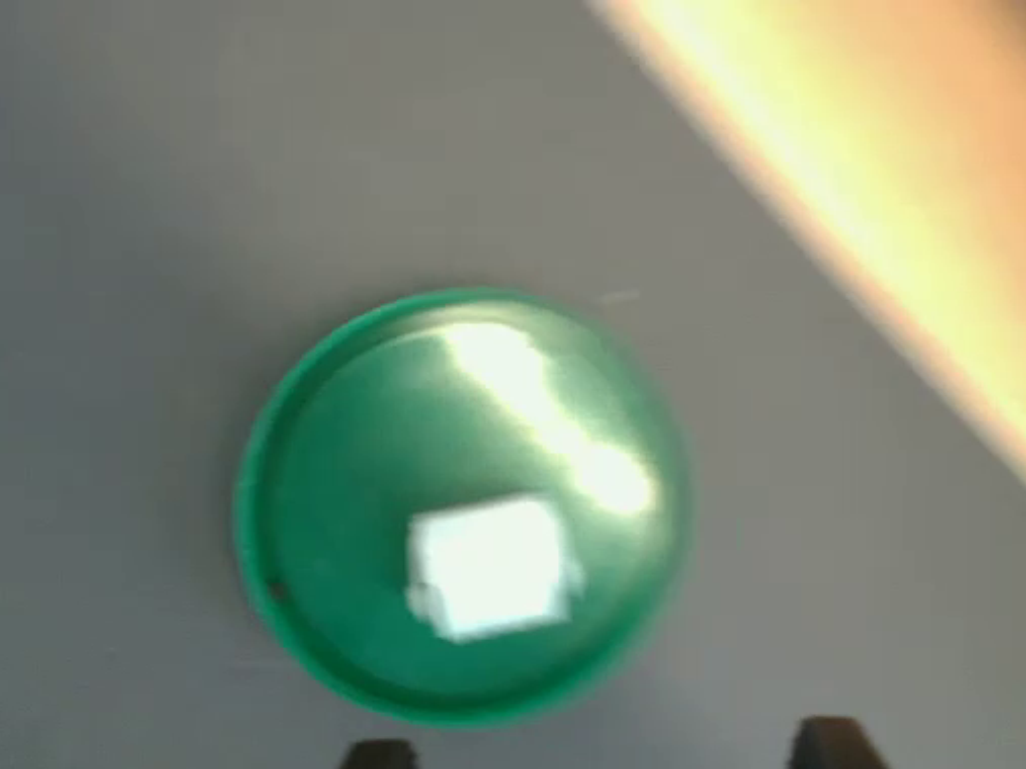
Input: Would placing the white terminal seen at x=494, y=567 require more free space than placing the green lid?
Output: no
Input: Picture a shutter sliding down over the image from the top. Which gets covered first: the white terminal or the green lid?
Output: the green lid
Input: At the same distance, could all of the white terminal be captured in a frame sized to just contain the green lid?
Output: yes
